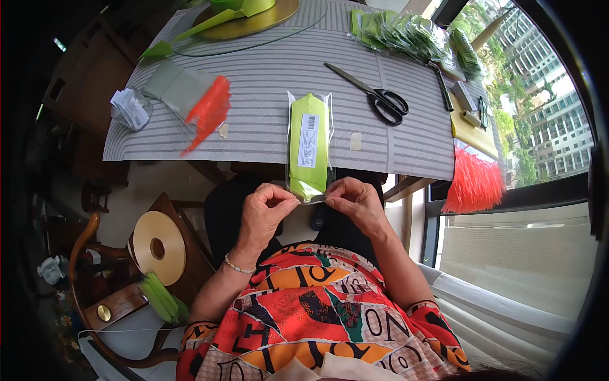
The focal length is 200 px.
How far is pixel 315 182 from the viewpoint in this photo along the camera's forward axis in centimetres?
33.8

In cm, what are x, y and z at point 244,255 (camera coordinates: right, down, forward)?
(-9.7, 9.9, 27.8)

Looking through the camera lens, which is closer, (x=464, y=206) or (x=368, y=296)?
(x=368, y=296)

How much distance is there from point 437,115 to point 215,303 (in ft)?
1.995

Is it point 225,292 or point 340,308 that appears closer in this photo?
point 340,308

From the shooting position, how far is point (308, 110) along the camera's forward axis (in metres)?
0.325

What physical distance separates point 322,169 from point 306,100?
12.8 centimetres

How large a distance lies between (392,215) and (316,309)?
3.318ft

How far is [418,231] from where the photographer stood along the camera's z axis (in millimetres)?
1030

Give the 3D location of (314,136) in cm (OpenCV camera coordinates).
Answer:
(1.2, -9.3, 32.9)

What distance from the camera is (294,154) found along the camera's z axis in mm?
328

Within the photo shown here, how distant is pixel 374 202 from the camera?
0.995 feet

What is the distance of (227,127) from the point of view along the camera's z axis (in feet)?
1.076

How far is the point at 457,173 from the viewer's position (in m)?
0.343

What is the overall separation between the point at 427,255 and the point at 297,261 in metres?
1.030

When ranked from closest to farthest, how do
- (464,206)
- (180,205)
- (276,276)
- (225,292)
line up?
(225,292), (276,276), (464,206), (180,205)

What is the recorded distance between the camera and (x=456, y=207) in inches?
14.37

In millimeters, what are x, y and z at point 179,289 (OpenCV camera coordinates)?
(-484, 373, 545)

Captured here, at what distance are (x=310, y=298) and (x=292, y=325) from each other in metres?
0.055

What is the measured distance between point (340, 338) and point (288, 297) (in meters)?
0.100

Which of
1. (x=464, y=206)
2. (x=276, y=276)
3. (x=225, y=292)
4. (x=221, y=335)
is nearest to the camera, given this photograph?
(x=221, y=335)

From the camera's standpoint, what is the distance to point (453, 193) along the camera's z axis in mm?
352

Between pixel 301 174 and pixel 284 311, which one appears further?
pixel 301 174
